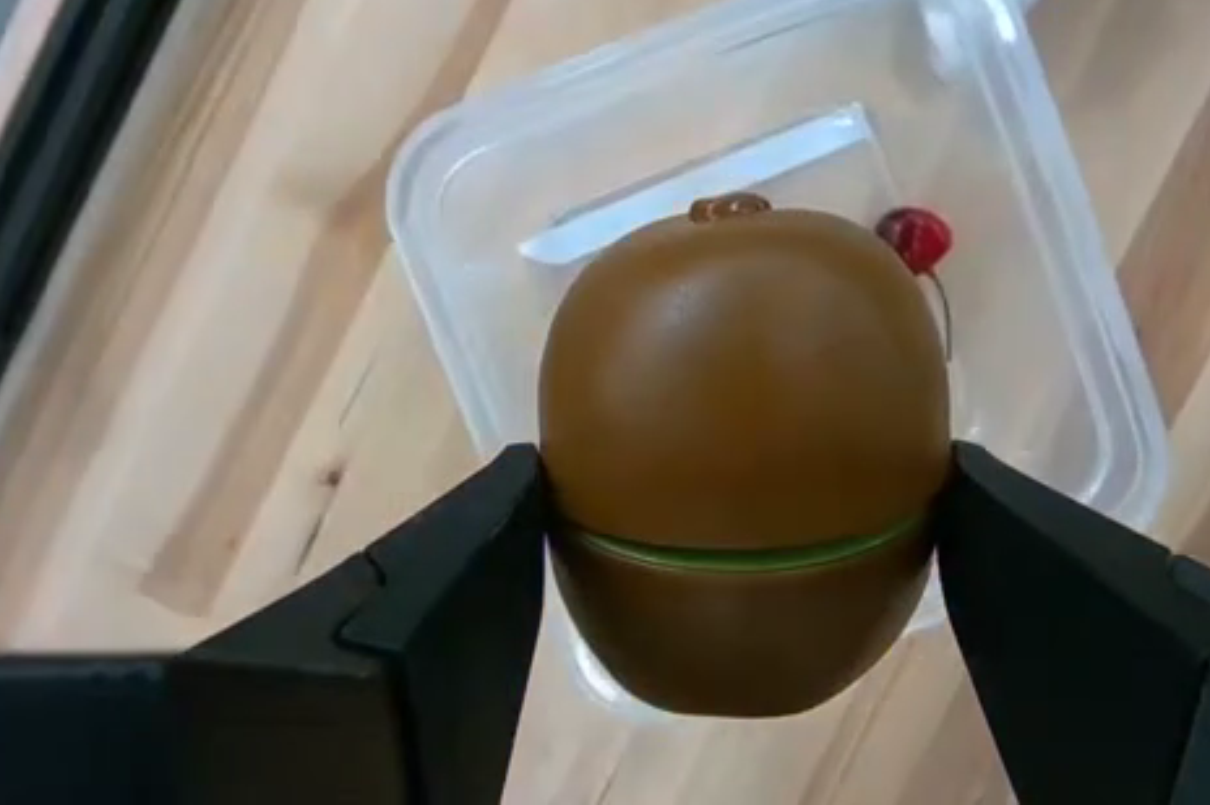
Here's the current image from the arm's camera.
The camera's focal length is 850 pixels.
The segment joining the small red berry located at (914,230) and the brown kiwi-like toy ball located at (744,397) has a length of 19.9 centimeters.
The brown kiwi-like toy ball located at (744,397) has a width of 4.6 centimeters.
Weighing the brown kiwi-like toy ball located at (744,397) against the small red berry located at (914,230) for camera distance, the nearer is the brown kiwi-like toy ball.
